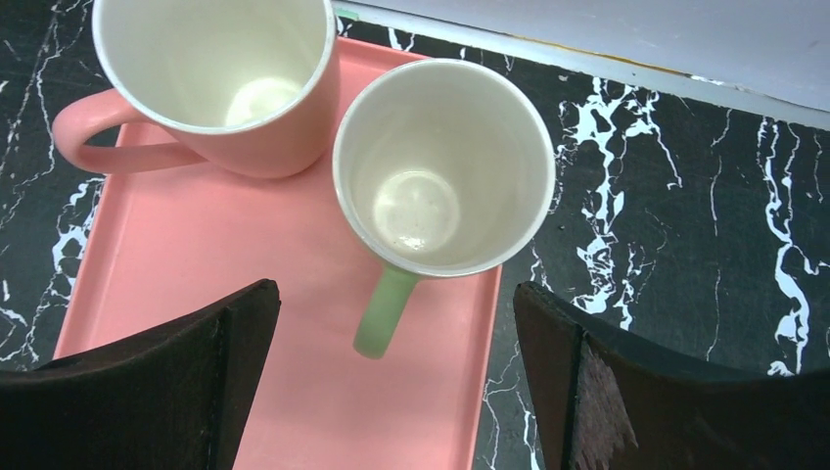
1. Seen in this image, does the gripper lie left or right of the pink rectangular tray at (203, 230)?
Right.
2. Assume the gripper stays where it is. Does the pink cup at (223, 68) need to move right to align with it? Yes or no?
Yes.
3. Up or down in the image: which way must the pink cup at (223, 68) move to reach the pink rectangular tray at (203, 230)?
Down.
